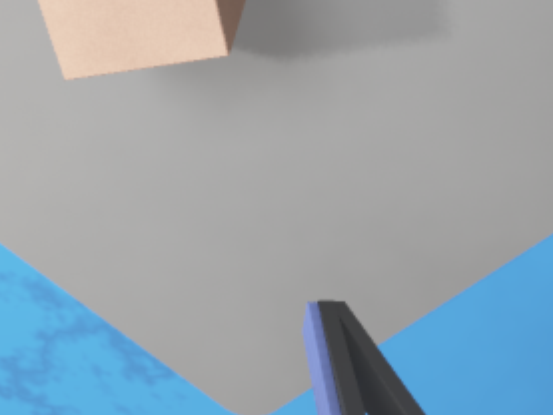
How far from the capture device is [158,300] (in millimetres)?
308

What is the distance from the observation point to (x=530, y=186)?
0.874 ft

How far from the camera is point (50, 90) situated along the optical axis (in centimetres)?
25.9

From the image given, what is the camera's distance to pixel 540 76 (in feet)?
0.803

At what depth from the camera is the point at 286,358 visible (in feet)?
1.046

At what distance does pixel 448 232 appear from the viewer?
0.915ft

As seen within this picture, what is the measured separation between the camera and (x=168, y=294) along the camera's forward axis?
306mm

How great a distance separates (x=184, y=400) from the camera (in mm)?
339
